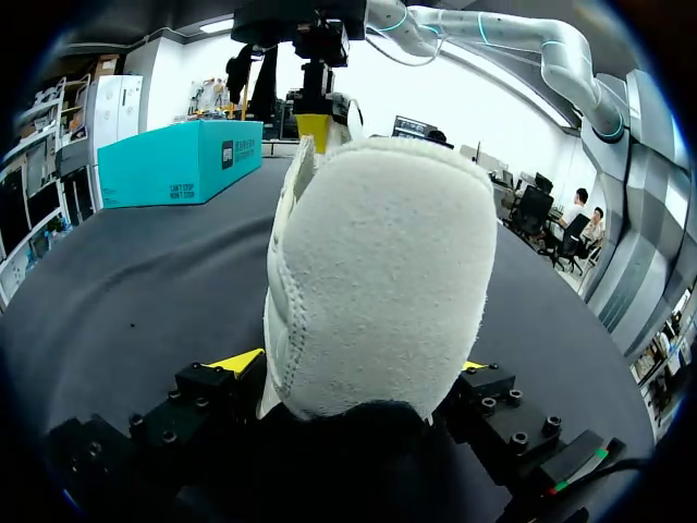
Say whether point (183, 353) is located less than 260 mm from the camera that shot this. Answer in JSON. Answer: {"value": true}
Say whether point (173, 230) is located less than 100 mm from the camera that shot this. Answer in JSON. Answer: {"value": false}
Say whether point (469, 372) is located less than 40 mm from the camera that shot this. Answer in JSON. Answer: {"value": false}
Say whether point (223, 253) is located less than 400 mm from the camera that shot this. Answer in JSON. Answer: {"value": true}
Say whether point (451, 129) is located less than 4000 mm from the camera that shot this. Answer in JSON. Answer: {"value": true}
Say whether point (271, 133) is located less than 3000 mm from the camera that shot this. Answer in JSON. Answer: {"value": true}
